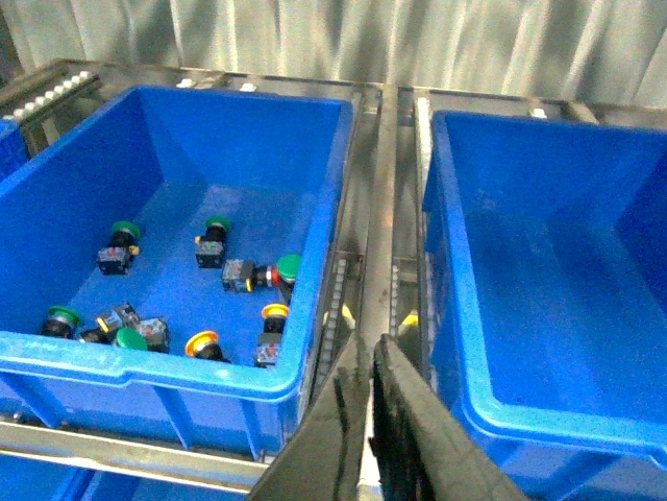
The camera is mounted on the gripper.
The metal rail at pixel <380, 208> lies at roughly 62.5cm from the camera.
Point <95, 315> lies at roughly 52.0cm from the camera.
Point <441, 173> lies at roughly 51.6cm from the camera.
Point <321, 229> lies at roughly 41.1cm from the camera.
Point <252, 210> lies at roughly 70.8cm from the camera.
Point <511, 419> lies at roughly 26.2cm from the camera.
